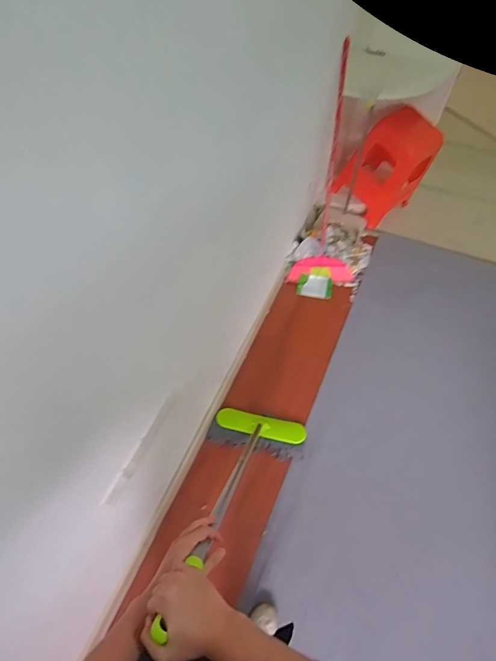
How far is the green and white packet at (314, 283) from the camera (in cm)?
187.5
